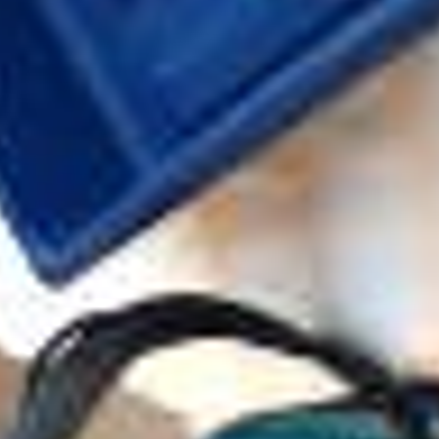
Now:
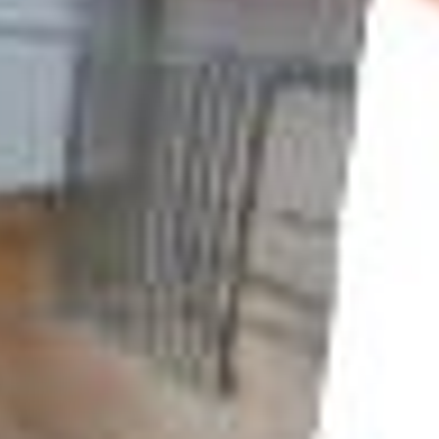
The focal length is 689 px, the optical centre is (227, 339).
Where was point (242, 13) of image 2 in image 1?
out of view
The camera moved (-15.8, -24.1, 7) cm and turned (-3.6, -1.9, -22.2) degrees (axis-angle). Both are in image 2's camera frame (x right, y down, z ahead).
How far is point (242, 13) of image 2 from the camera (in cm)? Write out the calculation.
Match in image 1: out of view, so can't triangulate
Depth ≈ 131.8 cm
